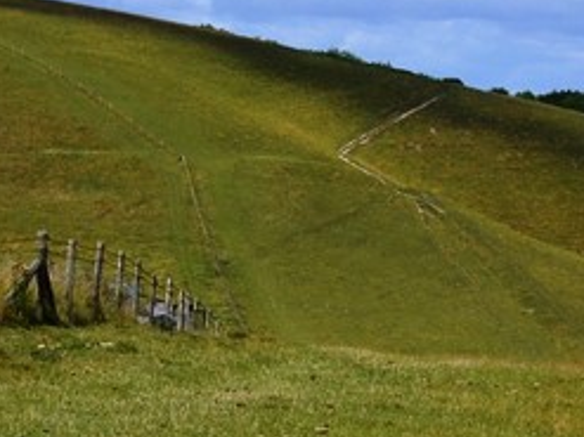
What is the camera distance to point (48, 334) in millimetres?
34632

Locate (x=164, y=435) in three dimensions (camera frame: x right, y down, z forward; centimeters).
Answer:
(-119, 203, 2014)

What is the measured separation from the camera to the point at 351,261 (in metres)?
76.3

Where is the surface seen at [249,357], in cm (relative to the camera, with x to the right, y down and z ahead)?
(-69, 225, 3490)

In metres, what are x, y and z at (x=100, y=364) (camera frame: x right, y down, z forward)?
(-2.66, 2.04, 29.87)

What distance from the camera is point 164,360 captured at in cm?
3228

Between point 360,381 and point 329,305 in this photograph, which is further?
point 329,305

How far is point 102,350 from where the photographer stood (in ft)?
106

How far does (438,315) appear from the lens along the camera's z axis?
69064 mm

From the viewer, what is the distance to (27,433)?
65.4 feet

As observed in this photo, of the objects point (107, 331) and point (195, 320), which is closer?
point (107, 331)

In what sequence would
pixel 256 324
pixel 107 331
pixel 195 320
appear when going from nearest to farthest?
1. pixel 107 331
2. pixel 195 320
3. pixel 256 324

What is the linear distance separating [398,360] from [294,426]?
52.5 feet

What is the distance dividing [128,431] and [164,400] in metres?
4.05

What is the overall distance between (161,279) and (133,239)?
11.7 meters

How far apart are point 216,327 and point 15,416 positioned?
102ft

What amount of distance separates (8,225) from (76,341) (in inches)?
1671

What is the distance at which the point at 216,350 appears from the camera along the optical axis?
36.2m

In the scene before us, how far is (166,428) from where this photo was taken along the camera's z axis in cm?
2093

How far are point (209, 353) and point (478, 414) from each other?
34.9 ft

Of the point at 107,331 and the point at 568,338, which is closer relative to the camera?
the point at 107,331

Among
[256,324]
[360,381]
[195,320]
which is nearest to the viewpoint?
[360,381]

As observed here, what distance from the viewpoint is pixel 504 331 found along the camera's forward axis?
68088mm
